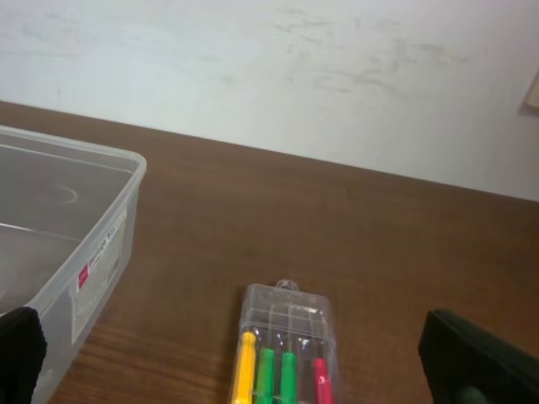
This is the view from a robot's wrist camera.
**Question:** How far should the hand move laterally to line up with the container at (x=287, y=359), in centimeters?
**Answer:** right: 3.9

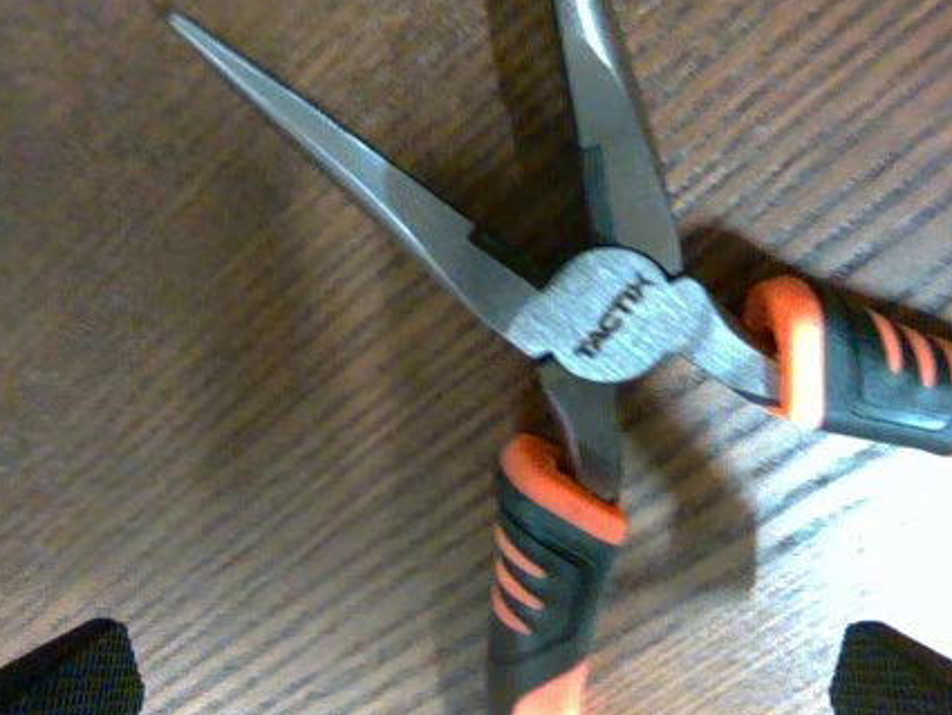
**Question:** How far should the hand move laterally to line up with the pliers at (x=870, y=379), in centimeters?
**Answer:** right: 4.5

